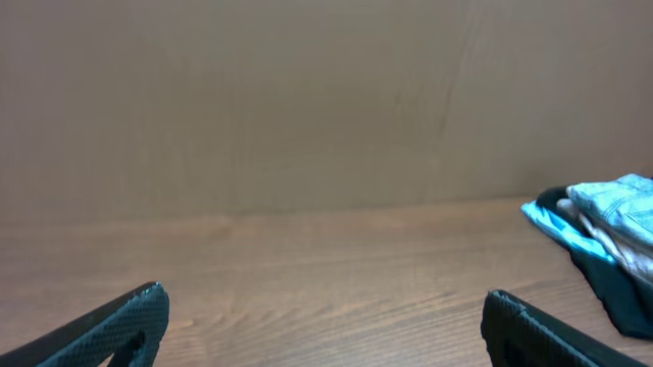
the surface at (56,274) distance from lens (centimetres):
48.9
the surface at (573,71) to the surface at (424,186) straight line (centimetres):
35.4
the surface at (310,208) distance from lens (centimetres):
67.9
